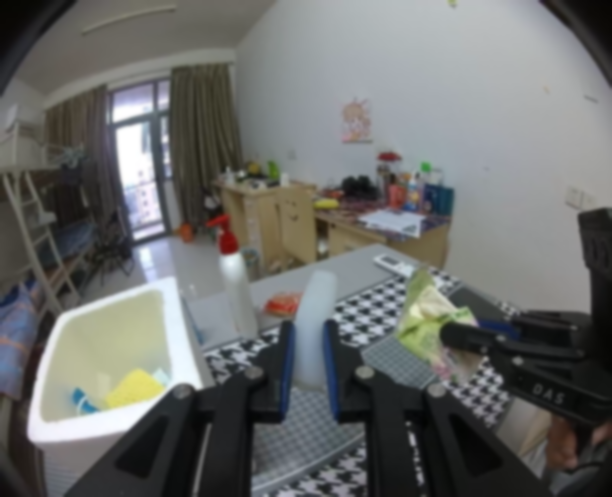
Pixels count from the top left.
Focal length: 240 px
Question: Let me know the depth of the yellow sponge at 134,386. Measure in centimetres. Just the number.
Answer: 17.5

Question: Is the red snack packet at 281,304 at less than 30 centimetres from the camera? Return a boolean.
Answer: false

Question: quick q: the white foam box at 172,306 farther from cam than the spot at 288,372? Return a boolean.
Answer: true

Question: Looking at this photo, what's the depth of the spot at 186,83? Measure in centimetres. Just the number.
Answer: 237.5

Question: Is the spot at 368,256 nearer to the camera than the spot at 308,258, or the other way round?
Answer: spot at 368,256

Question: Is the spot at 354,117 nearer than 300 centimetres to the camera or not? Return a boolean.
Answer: true

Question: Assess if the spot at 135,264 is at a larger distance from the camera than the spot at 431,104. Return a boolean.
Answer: true

